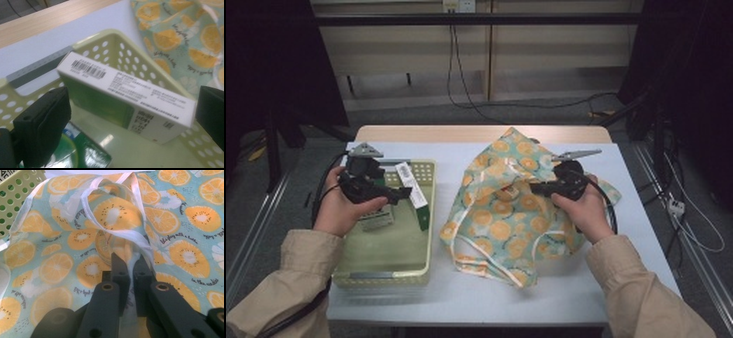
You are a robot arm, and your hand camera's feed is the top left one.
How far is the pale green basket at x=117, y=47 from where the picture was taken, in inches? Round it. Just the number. 9
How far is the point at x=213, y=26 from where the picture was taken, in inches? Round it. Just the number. 8
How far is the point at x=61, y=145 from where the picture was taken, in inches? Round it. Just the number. 5
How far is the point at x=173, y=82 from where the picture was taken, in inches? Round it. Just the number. 7
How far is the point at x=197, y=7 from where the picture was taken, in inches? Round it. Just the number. 9
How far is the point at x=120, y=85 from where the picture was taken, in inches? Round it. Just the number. 6
